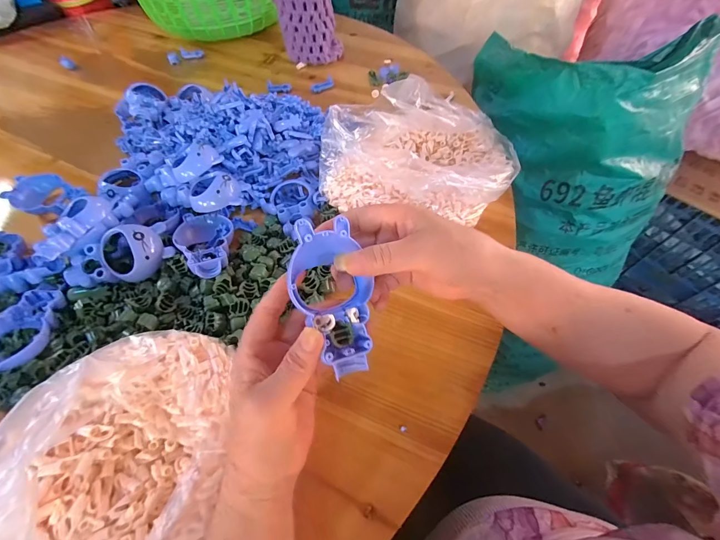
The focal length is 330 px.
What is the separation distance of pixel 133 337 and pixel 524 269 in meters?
0.31

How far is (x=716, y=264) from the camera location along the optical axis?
92.1 cm

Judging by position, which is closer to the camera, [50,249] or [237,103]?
[50,249]

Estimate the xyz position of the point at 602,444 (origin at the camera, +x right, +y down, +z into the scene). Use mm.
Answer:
(652, 468, 879)

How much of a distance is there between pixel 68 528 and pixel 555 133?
647 mm

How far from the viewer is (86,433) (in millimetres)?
248

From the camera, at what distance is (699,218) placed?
88.2 cm

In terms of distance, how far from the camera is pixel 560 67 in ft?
1.38

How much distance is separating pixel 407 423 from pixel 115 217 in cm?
37.6

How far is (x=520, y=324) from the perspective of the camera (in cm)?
26.3

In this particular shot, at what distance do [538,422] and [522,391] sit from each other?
0.10m

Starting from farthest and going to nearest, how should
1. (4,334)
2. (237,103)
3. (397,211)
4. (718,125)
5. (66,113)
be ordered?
(718,125), (66,113), (237,103), (4,334), (397,211)

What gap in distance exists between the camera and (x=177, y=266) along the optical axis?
0.34m

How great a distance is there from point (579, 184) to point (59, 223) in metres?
0.66

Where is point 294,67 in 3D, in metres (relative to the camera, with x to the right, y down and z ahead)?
(-0.119, -0.370, 0.597)

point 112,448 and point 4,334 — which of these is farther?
point 4,334

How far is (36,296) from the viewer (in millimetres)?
329

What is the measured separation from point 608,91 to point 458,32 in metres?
0.49

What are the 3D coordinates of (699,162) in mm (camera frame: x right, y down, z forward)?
(907, -287, 873)

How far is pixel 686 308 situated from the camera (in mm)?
1015

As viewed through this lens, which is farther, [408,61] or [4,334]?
[408,61]

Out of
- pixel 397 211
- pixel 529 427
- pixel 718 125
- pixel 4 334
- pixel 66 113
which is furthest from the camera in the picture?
pixel 529 427

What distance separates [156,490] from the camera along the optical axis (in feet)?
0.79
